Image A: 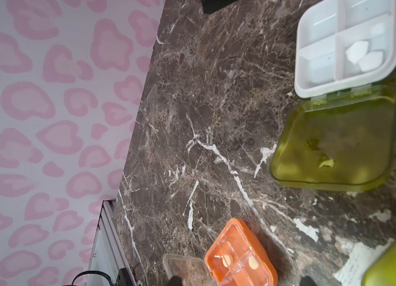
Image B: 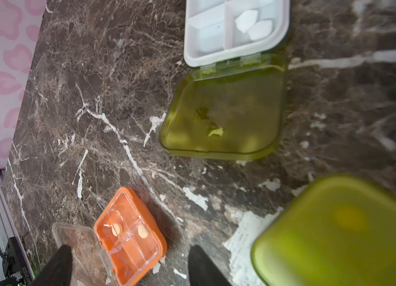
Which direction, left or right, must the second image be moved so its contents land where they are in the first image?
right

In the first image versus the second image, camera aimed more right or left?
left

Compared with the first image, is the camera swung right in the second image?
yes

